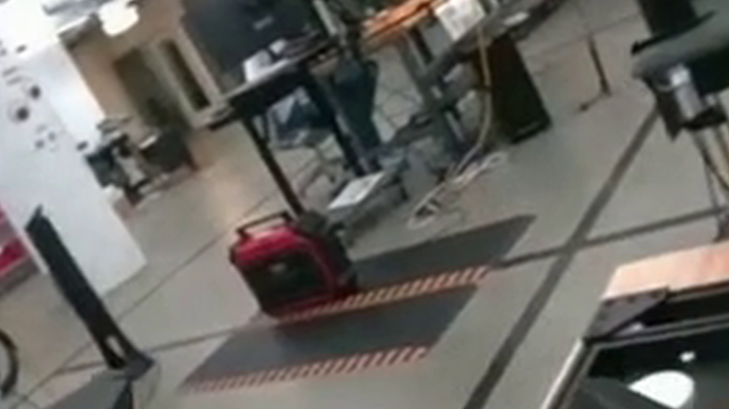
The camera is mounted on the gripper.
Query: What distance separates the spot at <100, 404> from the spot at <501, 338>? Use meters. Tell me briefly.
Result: They're about 2.80m apart.
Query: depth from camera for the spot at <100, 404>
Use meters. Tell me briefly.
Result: Depth: 0.09m.
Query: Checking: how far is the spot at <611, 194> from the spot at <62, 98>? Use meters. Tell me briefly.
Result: It's about 3.41m.
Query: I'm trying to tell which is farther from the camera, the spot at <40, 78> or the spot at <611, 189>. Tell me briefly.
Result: I'd go with the spot at <40, 78>.
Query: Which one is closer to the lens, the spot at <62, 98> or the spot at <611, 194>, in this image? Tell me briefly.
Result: It looks like the spot at <611, 194> is nearer.
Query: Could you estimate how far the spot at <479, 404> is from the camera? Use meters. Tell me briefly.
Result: 2.53m from the camera.
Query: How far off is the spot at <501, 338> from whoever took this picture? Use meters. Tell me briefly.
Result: 2.82m, roughly.
